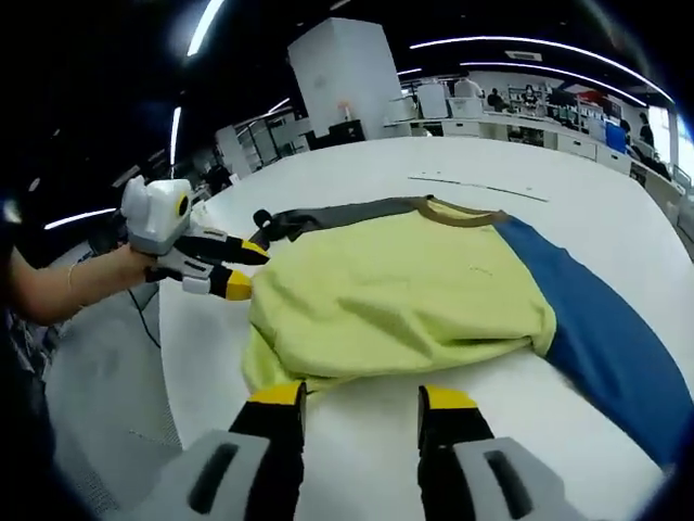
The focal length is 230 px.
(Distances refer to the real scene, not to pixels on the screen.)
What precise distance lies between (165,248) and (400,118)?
269.7 centimetres

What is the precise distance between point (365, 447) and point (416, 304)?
0.335 ft

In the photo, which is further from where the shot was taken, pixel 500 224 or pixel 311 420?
pixel 500 224

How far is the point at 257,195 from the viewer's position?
2.447ft

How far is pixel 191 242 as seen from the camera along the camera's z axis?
0.22 metres

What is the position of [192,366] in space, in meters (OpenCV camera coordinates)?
(-0.198, 0.104, 0.207)

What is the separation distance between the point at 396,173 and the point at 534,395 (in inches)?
20.53

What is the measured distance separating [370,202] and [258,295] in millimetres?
276

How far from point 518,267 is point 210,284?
308 mm

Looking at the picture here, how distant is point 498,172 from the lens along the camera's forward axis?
0.39 metres

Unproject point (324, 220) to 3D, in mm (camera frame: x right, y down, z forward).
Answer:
(-54, -96, 365)

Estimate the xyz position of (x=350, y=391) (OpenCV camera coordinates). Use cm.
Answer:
(-0.5, 8.1, 15.2)

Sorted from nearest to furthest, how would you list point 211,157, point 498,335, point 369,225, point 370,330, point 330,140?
point 498,335
point 370,330
point 369,225
point 330,140
point 211,157

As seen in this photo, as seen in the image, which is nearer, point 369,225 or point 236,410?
point 236,410

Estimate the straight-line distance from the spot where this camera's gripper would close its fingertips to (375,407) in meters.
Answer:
0.03

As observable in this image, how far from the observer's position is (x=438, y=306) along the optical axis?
0.477ft

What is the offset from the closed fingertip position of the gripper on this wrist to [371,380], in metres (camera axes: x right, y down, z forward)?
(-0.002, 0.018, 0.027)

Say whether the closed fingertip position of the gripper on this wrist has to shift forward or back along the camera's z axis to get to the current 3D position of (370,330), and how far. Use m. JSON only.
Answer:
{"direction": "forward", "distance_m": 0.028}

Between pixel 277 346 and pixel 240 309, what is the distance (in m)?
0.13

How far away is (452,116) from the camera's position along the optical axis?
5.669 feet

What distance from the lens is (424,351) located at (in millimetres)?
129

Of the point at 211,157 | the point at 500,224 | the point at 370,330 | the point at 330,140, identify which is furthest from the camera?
the point at 211,157

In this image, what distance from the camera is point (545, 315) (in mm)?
127

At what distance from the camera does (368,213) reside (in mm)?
358

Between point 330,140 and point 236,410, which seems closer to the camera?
point 236,410

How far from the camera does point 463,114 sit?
5.385ft

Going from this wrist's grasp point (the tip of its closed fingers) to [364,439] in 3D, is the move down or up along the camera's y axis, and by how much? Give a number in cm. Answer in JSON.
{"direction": "down", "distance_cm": 4.9}
